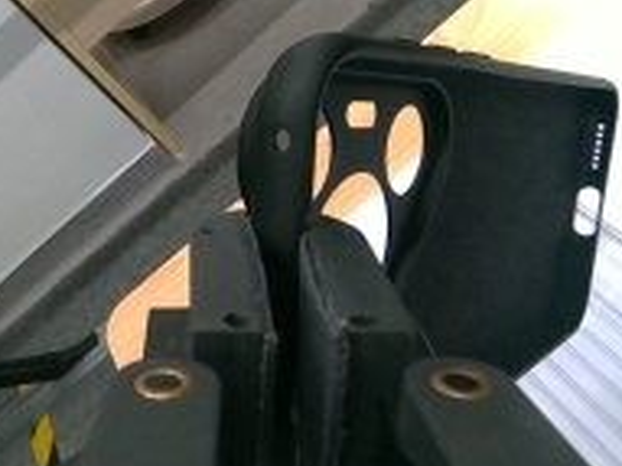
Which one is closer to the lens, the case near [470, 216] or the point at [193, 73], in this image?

The case near [470, 216].

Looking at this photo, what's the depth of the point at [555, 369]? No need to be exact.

13in.

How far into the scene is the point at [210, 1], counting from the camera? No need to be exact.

73in.

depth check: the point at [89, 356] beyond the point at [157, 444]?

Yes.

